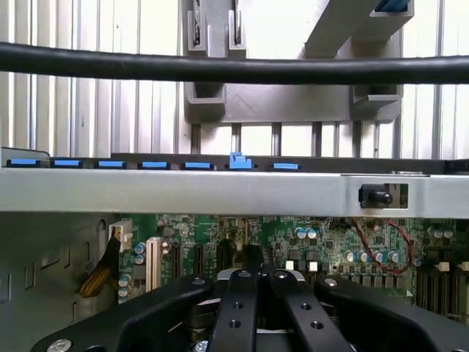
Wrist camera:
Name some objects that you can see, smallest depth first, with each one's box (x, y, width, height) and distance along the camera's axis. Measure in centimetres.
1. black plastic latch: [358, 184, 35, 24]; 11.0 cm
2. silver metal bar: [0, 169, 469, 50]; 11.1 cm
3. blue plastic clip: [10, 158, 27, 8]; 13.3 cm
4. blue plastic clip: [229, 152, 24, 17]; 14.8 cm
5. yellow black cable bundle: [77, 228, 44, 70]; 20.0 cm
6. silver metal bar: [305, 0, 74, 59]; 21.7 cm
7. gray plastic bracket: [226, 10, 21, 49]; 25.5 cm
8. red wire: [352, 219, 61, 55]; 26.1 cm
9. green circuit board: [119, 214, 347, 89]; 26.3 cm

